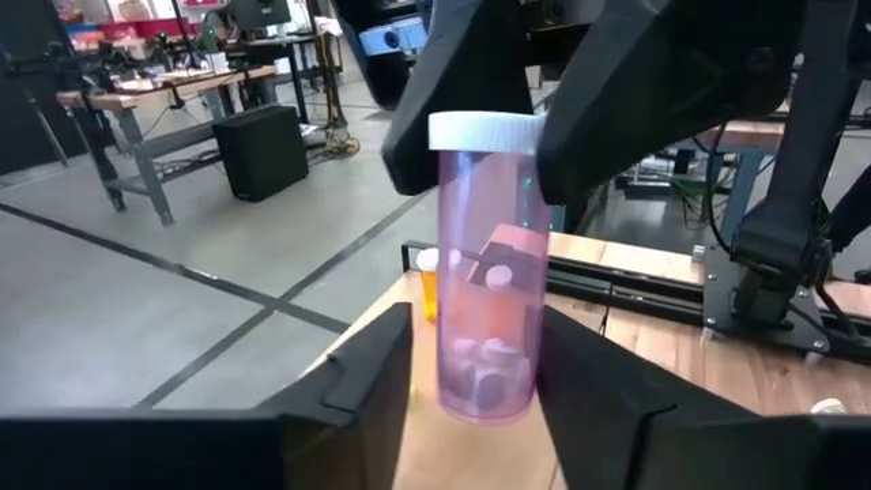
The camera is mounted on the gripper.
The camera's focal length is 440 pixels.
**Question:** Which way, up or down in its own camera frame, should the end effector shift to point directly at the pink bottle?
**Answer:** Should be up.

